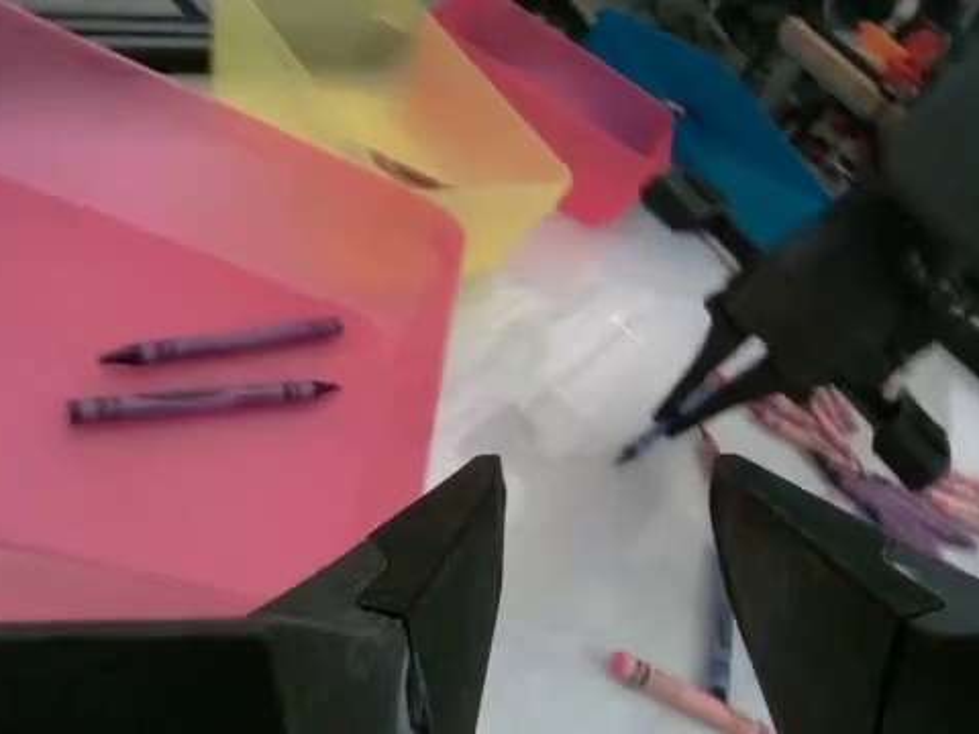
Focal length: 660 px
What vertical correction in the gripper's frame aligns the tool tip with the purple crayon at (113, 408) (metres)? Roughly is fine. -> The gripper's vertical error to the purple crayon at (113, 408), expressed in its own frame, is 0.03 m down.
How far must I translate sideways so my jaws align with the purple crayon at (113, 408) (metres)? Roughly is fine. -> For the purple crayon at (113, 408): 0.16 m to the left.
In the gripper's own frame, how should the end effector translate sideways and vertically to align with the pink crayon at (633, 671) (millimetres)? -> To center the pink crayon at (633, 671) on the tool axis, the gripper moves 24 mm to the right and 149 mm down.
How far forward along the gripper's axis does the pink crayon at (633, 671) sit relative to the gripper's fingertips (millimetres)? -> The pink crayon at (633, 671) is 112 mm ahead.
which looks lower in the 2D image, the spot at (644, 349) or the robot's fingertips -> The robot's fingertips are lower in the 2D image.
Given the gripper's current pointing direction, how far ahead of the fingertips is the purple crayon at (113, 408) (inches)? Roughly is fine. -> 4 in or so.
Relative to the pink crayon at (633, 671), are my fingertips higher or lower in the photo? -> The fingertips are higher in the photo.
